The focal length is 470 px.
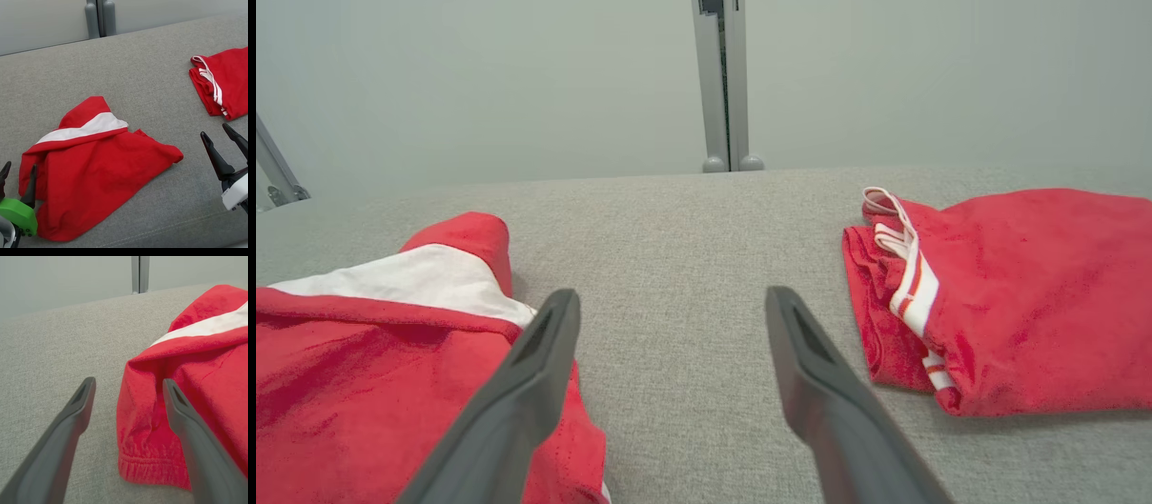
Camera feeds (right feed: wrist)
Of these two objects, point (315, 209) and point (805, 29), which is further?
point (805, 29)

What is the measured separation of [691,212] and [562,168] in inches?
22.21

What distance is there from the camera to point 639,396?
24.9cm

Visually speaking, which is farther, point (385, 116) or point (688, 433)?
point (385, 116)

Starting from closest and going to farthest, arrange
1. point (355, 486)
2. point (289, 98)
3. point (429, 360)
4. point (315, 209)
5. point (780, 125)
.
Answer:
point (355, 486)
point (429, 360)
point (315, 209)
point (780, 125)
point (289, 98)

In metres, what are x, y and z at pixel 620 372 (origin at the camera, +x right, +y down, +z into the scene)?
(-0.048, 0.069, 0.262)

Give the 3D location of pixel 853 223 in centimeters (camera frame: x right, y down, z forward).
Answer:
(11.2, -2.1, 37.1)

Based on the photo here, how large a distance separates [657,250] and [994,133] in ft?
2.175

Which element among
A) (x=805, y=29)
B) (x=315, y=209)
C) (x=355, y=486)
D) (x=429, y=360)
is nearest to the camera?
(x=355, y=486)

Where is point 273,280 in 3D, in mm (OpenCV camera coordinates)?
(-391, 26, 381)

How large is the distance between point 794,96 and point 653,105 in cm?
23.4

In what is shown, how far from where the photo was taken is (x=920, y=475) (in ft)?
0.224

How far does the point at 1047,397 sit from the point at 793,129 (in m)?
0.652

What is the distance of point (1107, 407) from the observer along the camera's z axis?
0.215m

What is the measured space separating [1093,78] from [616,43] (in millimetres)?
705

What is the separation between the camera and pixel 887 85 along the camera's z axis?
751 millimetres

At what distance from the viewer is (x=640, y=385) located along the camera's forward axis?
0.833 feet

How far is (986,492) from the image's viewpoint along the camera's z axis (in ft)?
0.662

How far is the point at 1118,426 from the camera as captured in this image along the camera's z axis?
22.0 centimetres

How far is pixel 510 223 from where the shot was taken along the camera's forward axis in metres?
0.420

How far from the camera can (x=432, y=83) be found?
0.828 meters

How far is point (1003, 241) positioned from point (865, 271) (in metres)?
0.077
